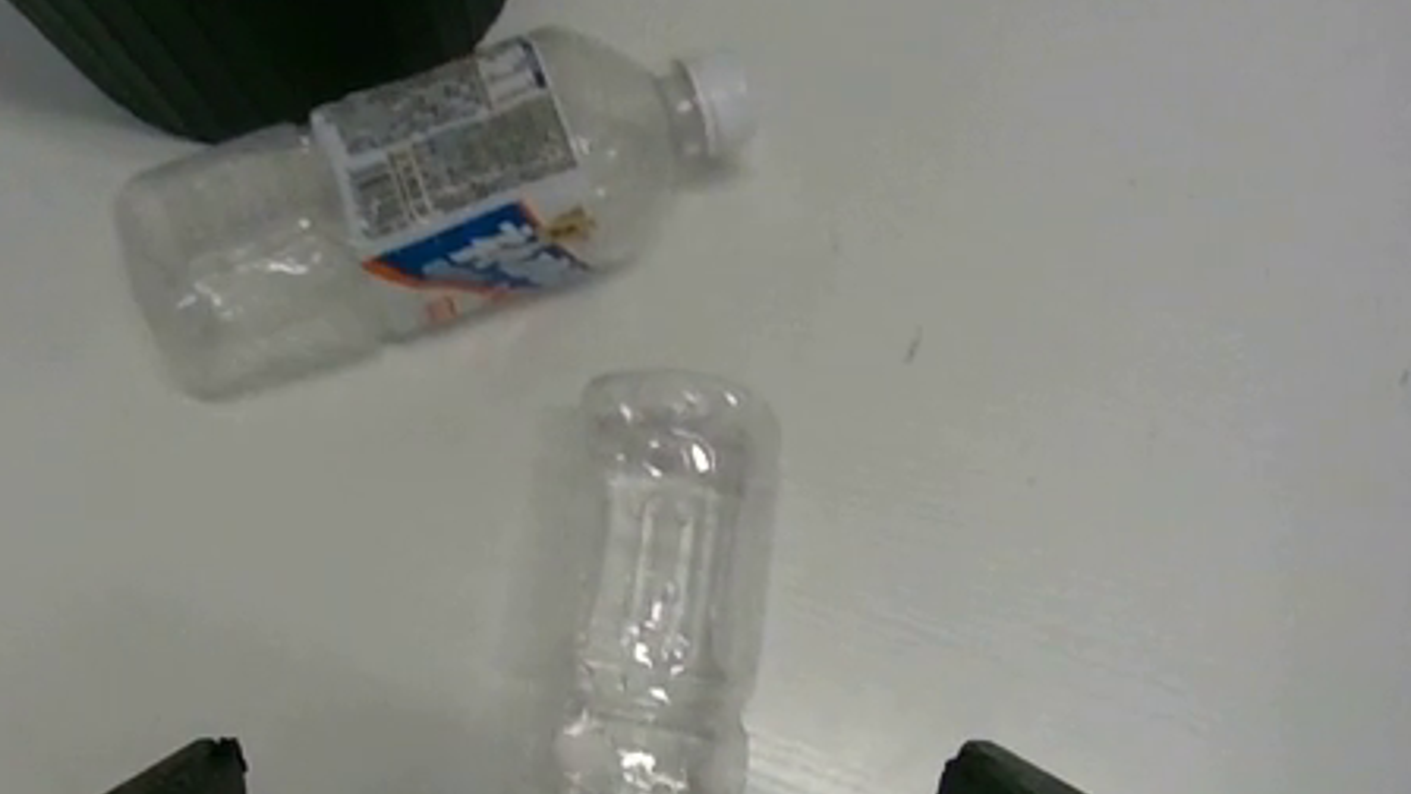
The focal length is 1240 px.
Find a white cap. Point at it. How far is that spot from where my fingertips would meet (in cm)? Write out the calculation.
Where the fingertips would meet: pixel (588, 766), depth ≈ 14.9 cm
White cap: pixel (719, 74), depth ≈ 37.9 cm
Forward = object depth − fingertip depth = 37.9 − 14.9 = 23.0 cm
Right of the fingertips ≈ 3.6 cm
Down from the fingertips ≈ -17.9 cm
Total distance = √(forward² + right² + down²) = √(23.0² + 3.6² + (-17.9)²) = 29.4 cm
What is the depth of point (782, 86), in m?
0.427
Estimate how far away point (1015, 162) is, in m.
0.415
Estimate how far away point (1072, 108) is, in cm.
41.8
